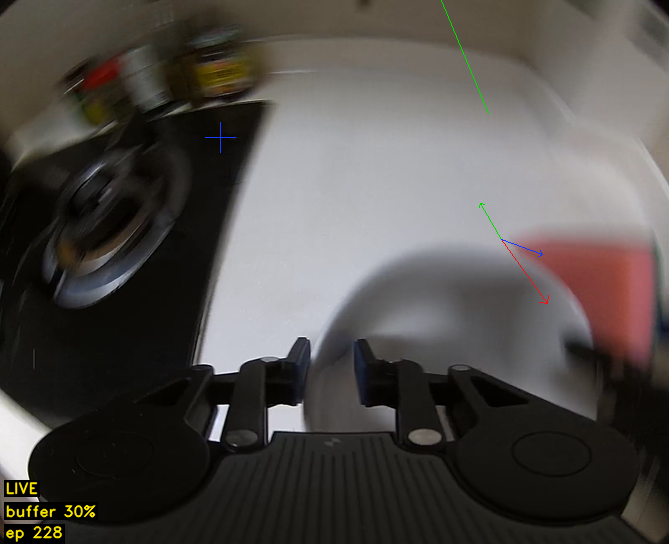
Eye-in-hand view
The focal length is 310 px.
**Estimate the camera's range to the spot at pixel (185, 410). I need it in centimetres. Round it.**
6 cm.

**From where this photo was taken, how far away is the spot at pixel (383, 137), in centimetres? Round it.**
30 cm.

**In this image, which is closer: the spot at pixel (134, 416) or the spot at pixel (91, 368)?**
The spot at pixel (134, 416).

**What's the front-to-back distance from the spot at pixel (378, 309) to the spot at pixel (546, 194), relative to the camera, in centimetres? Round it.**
10 cm.

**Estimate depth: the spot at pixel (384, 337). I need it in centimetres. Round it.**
17 cm.

